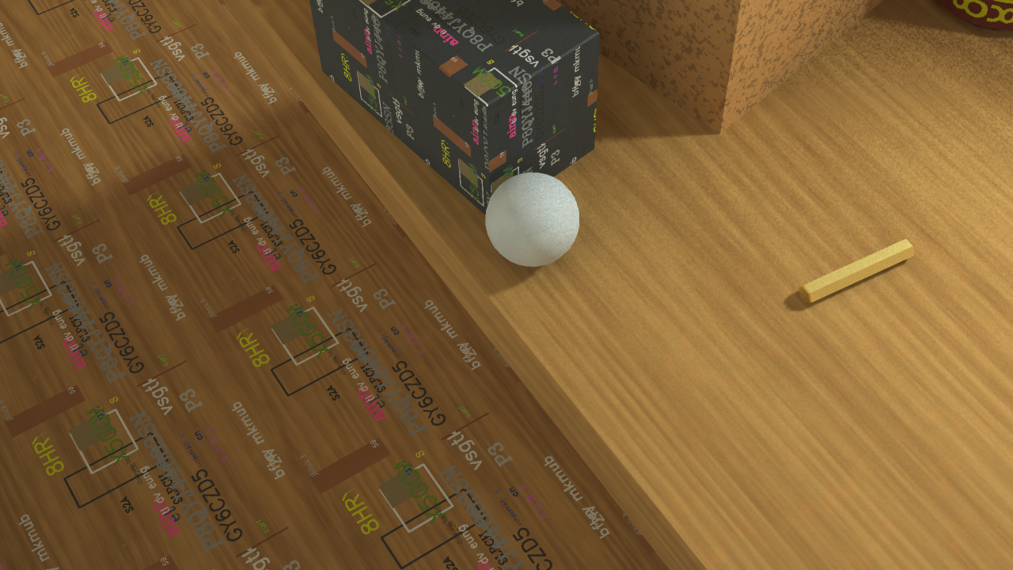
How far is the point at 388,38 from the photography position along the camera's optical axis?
1.898ft

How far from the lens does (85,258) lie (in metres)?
1.57

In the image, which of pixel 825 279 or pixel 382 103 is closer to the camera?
pixel 825 279

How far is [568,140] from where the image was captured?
604 mm

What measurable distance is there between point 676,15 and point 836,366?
0.558 feet

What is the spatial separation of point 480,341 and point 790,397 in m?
0.95

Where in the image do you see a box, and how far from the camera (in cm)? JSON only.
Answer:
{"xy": [468, 81], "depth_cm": 55.1}

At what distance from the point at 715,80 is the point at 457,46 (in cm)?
12.3

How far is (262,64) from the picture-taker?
1.75 meters

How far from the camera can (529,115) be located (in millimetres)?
569

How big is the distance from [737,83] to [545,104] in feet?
0.31

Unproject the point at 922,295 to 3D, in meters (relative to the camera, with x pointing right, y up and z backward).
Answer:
(0.175, -0.004, -0.573)

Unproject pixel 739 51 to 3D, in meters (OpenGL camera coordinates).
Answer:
(0.101, 0.102, -0.592)

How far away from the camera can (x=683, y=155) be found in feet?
2.04

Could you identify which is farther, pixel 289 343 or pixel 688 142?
pixel 289 343

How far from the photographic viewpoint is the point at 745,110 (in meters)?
0.64

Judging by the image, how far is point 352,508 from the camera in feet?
4.50
